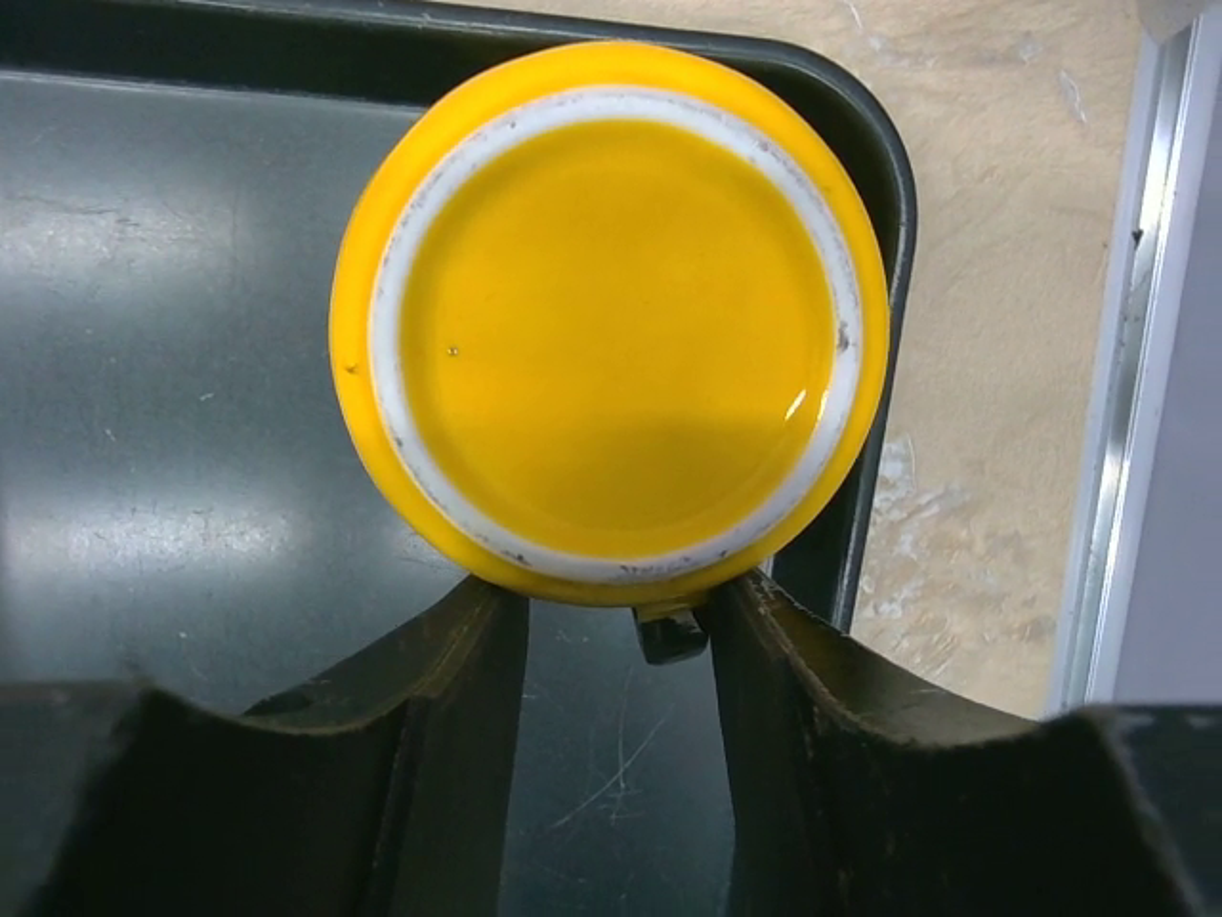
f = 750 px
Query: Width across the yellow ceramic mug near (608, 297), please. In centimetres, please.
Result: 7.8
